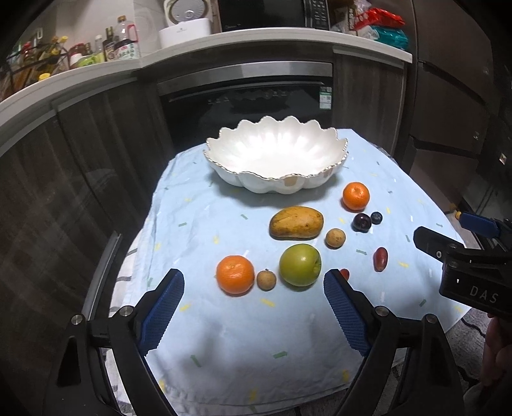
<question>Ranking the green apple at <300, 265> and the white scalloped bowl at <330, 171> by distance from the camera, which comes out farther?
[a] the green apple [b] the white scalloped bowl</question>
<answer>b</answer>
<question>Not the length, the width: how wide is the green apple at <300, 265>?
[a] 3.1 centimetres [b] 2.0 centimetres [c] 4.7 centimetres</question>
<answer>c</answer>
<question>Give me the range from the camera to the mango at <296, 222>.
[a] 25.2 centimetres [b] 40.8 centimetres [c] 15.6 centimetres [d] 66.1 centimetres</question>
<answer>a</answer>
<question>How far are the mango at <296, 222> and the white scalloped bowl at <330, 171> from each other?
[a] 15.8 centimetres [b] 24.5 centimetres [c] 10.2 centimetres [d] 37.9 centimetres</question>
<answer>c</answer>
